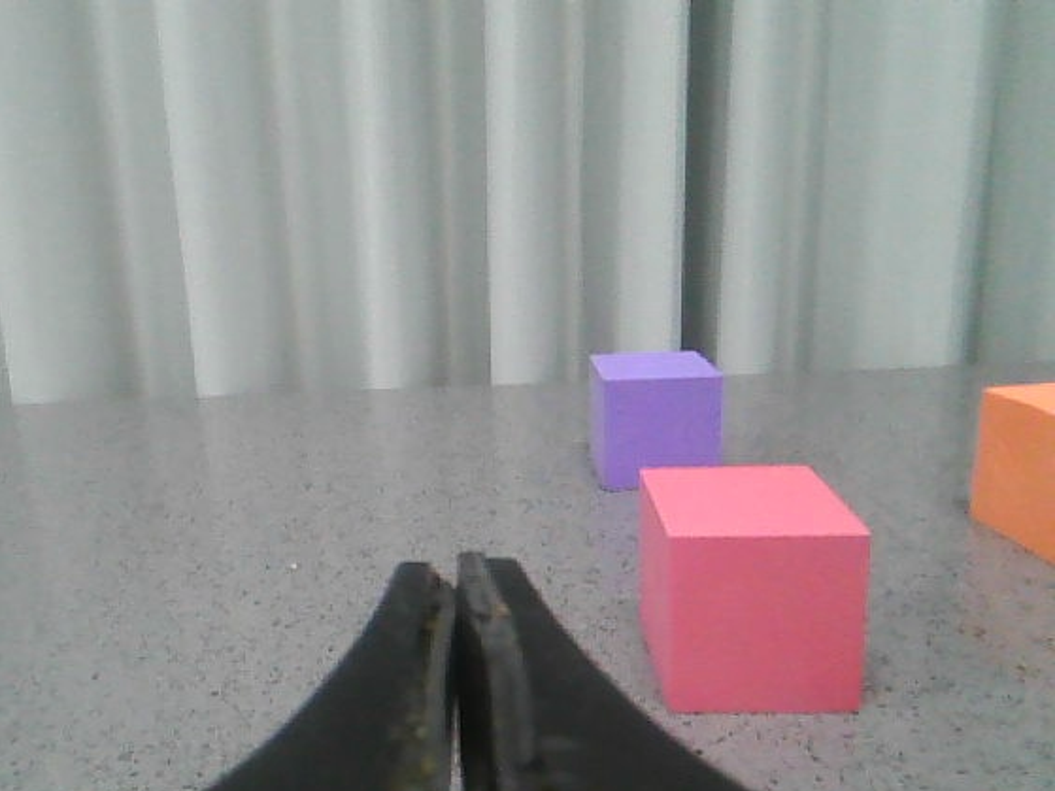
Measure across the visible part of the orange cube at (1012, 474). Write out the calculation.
Real span ≈ 6.7 cm
Edges: (1012, 386), (1012, 540)
Span in the image = 540 - 386 = 154 px
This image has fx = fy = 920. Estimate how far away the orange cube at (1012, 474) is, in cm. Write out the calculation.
Distance from the camera = focal length × real span / span in the image = 920 × 6.7 / 154 = 40.0 cm
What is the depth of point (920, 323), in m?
0.71
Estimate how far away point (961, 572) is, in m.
0.38
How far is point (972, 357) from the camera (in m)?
0.74
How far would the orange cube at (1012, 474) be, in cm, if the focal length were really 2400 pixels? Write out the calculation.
Distance from the camera = focal length × real span / span in the image = 2400 × 6.7 / 154 = 104.4 cm
